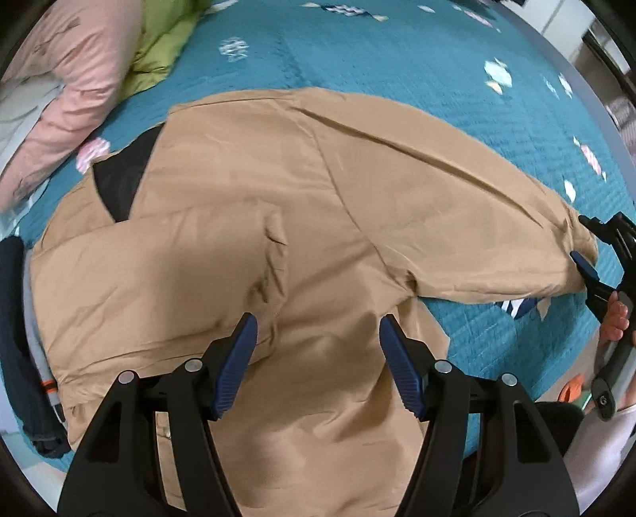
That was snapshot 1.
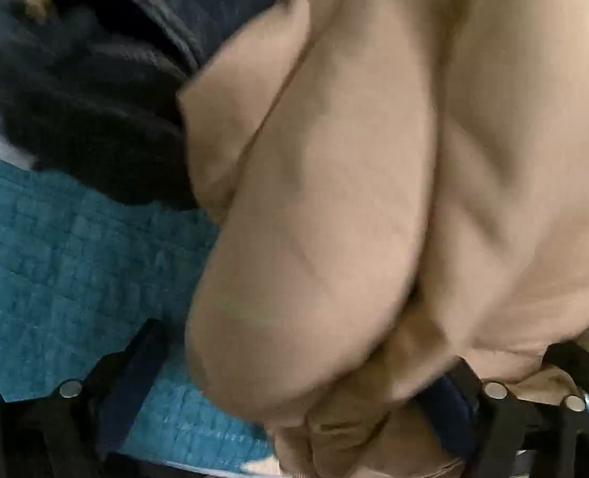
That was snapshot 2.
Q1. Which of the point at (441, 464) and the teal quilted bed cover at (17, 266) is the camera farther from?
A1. the teal quilted bed cover at (17, 266)

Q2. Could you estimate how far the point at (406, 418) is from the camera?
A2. 0.086 m

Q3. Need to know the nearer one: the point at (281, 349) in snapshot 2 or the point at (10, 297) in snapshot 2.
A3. the point at (281, 349) in snapshot 2

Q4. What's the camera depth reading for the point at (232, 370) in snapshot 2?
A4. 0.073 m

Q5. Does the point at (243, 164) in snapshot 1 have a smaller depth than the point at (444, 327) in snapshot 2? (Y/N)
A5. N

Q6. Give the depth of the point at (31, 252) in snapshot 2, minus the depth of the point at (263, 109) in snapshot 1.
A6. -0.097 m

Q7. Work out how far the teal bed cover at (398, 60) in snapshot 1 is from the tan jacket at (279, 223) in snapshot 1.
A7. 0.309 m

